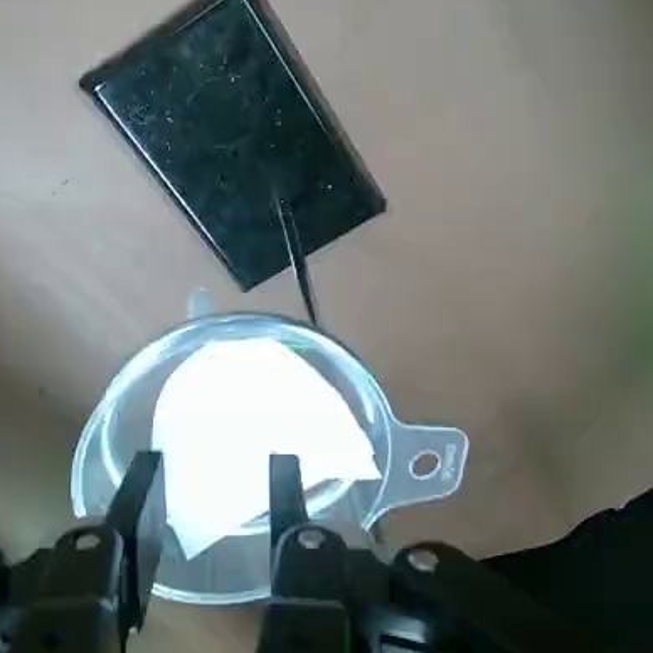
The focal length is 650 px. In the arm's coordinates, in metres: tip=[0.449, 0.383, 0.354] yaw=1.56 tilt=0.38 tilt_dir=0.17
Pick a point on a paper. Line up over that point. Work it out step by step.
Paper: at (244, 399)
Where the gripper would land: (219, 451)
Error right in the image ≈ 0.007 m
Error up in the image ≈ 0.011 m
Image right, in the arm's axes = (cos(yaw), sin(yaw)) = (cos(1.56), sin(1.56)) = (0.011, 1.000)
Image up, in the arm's axes = (-sin(yaw), cos(yaw)) = (-1.000, 0.011)
Move = error right × image right + error up × image up = 0.007 × (0.011, 1.000) + 0.011 × (-1.000, 0.011) = (-0.011, 0.007) m
Goal = tip + move = (0.449, 0.383) + (-0.011, 0.007) = (0.438, 0.390) m
Length of the move = √((-0.011)² + 0.007²) = 0.013 m
Lined up already (within 0.02 m)? 0.013 < 0.02, so yes
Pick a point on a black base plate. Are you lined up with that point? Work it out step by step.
Black base plate: at (211, 96)
Where the gripper would land: (219, 451)
Error right in the image ≈ 0.001 m
Error up in the image ≈ 0.007 m
Image right, in the arm's axes = (cos(yaw), sin(yaw)) = (cos(1.56), sin(1.56)) = (0.011, 1.000)
Image up, in the arm's axes = (-sin(yaw), cos(yaw)) = (-1.000, 0.011)
Move = error right × image right + error up × image up = 0.001 × (0.011, 1.000) + 0.007 × (-1.000, 0.011) = (-0.007, 0.001) m
Goal = tip + move = (0.449, 0.383) + (-0.007, 0.001) = (0.442, 0.384) m
Length of the move = √((-0.007)² + 0.001²) = 0.007 m
Lined up (within 0.02 m)? 0.007 < 0.02, so yes
